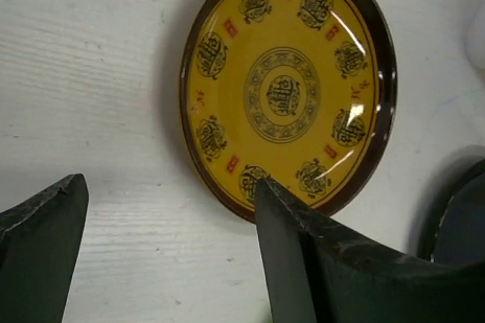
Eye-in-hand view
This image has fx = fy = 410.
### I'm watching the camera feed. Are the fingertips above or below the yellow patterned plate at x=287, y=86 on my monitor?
Below.

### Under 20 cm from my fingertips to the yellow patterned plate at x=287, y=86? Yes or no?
Yes.

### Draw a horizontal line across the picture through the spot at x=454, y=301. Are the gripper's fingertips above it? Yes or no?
Yes.

